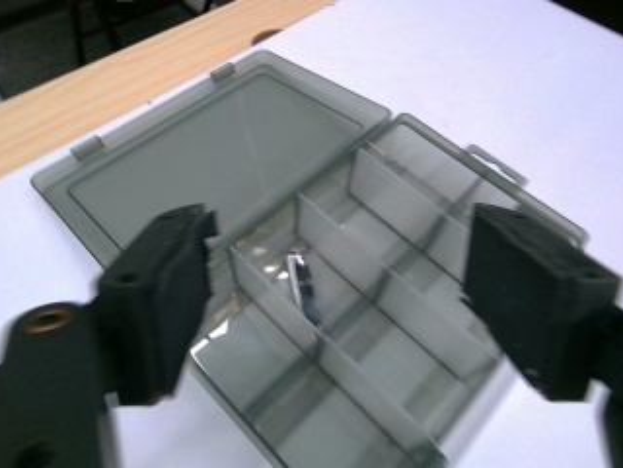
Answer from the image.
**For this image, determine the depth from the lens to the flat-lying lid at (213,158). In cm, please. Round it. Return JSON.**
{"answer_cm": 28}

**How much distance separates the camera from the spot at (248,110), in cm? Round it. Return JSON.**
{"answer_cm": 31}

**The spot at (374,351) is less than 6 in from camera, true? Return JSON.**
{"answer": false}

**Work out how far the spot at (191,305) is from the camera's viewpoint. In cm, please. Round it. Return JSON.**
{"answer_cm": 9}

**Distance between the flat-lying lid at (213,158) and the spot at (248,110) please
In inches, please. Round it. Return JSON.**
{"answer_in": 2}

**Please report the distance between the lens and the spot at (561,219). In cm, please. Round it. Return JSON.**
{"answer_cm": 24}

